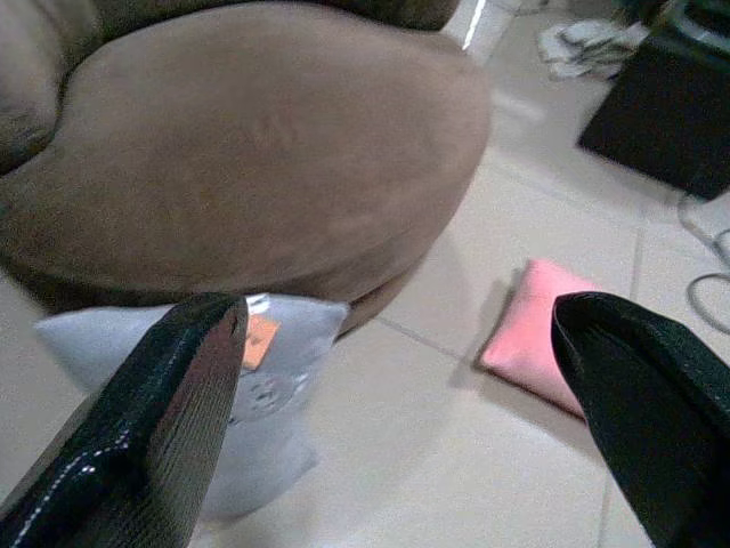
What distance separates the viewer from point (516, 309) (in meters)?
0.844

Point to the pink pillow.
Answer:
(537, 341)

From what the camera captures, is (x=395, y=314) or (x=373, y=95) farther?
(x=395, y=314)

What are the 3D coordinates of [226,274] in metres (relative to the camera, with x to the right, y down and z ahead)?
(-0.143, 0.005, 0.494)

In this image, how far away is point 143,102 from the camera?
58.1 cm

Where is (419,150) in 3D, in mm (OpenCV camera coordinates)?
(76, -155, 603)

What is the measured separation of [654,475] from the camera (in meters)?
0.074

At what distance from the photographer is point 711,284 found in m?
1.041

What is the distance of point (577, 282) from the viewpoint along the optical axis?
0.863 meters

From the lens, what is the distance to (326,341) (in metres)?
0.493

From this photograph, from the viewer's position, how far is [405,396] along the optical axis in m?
0.804

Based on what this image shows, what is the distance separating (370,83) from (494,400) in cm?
56.8

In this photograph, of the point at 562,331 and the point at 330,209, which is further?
the point at 330,209

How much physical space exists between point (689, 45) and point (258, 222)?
105.7 cm

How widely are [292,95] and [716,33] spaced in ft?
3.265

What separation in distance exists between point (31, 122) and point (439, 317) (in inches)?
27.32

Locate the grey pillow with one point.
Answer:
[245,376]

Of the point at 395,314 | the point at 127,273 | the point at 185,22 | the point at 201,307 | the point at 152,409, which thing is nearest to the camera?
the point at 152,409

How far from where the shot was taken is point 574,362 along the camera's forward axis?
96 millimetres
